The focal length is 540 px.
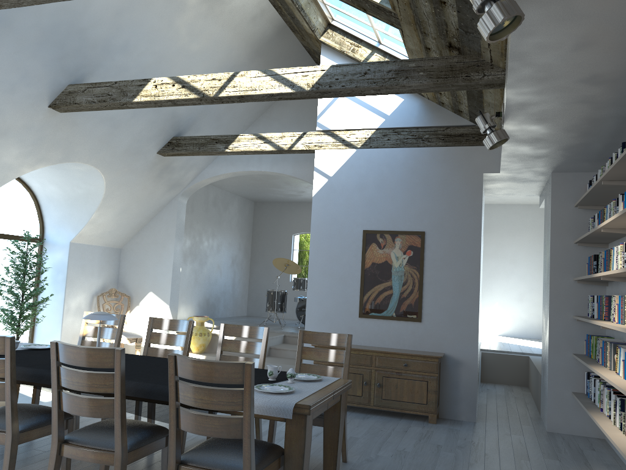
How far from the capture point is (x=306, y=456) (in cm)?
302

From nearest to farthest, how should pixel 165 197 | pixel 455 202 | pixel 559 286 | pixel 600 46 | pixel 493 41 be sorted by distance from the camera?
pixel 493 41 < pixel 600 46 < pixel 559 286 < pixel 455 202 < pixel 165 197

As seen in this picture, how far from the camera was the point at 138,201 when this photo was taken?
8.28 metres

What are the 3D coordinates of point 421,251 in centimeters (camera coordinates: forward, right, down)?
(630, 126, 20)

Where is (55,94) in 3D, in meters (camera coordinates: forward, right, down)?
(5.67, -2.69, -1.47)

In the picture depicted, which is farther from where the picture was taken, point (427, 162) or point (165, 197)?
point (165, 197)

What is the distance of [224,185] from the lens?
1194 cm

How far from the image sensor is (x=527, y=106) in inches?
155

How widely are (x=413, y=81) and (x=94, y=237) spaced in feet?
19.0

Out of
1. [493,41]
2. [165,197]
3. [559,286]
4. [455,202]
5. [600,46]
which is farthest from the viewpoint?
[165,197]

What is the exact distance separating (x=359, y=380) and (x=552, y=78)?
3.84 meters

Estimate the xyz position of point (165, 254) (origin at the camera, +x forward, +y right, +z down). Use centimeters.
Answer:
(883, -240, 31)

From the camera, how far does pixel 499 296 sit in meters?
12.0

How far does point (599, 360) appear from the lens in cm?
492

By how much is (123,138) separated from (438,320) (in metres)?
4.48

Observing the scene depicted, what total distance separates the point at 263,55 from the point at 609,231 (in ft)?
16.1

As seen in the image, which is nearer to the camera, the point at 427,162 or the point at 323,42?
the point at 427,162

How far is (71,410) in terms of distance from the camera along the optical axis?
2928 millimetres

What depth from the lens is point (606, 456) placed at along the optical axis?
16.1ft

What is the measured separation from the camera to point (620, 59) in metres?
3.08

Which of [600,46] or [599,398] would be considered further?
[599,398]

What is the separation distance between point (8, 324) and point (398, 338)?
16.6ft

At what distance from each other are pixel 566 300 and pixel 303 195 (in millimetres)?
7633
